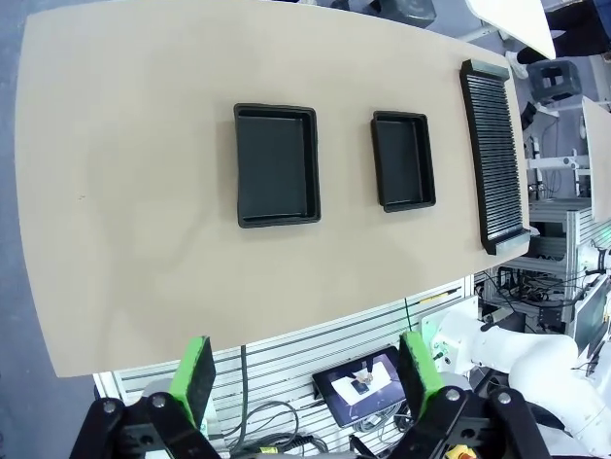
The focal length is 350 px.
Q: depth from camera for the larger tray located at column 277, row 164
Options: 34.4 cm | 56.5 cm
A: 56.5 cm
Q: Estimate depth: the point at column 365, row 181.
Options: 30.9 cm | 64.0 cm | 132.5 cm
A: 64.0 cm
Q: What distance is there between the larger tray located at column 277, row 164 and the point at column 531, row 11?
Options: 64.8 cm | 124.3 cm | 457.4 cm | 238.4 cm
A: 124.3 cm
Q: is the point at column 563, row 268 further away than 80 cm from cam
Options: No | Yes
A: Yes
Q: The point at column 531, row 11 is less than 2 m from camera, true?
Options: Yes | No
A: Yes
